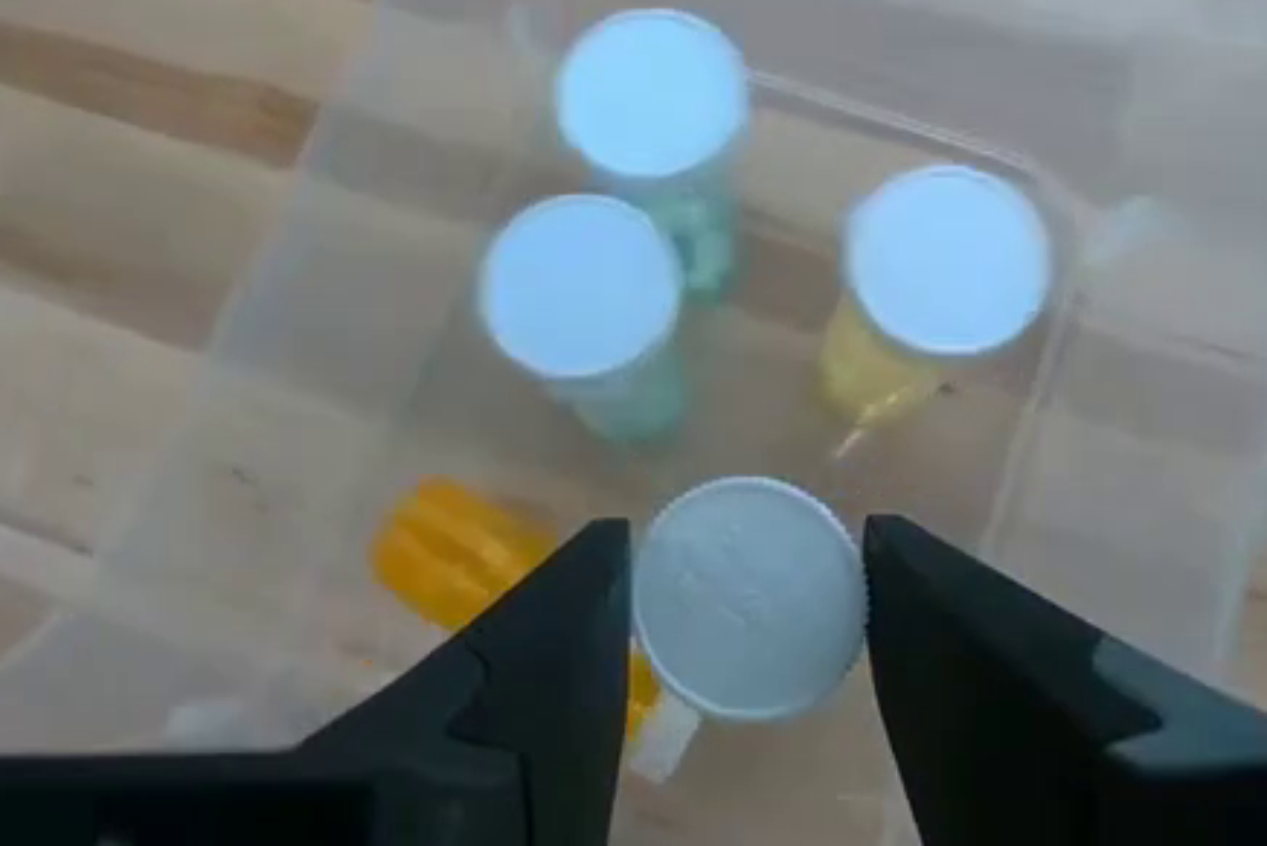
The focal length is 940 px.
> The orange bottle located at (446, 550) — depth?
0.171 m
